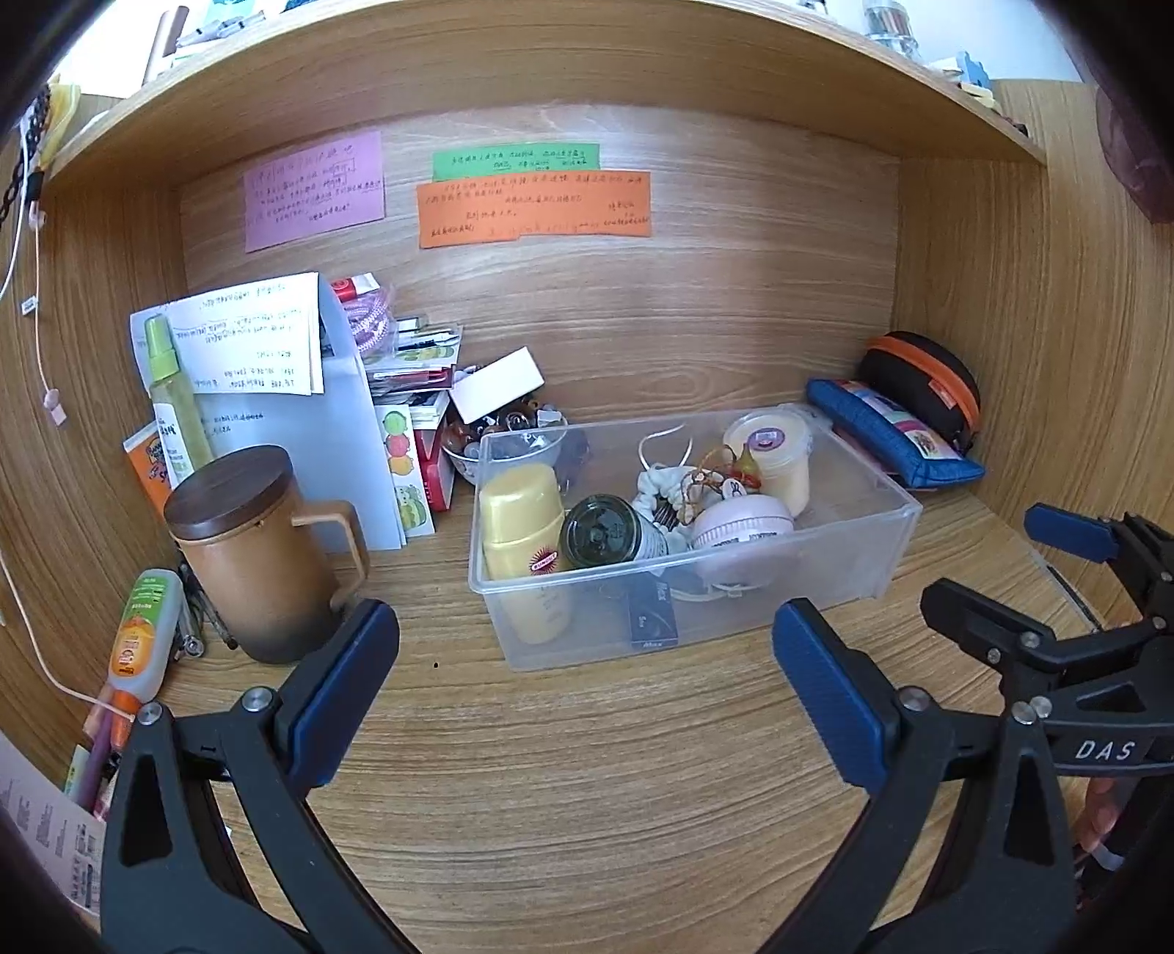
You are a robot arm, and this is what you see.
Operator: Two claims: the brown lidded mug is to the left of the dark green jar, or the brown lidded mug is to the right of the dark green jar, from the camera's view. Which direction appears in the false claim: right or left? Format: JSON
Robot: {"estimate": "right"}
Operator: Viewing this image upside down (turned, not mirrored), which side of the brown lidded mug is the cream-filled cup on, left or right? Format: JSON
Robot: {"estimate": "left"}
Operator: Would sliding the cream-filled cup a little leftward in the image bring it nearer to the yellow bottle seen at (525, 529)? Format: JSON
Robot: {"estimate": "yes"}
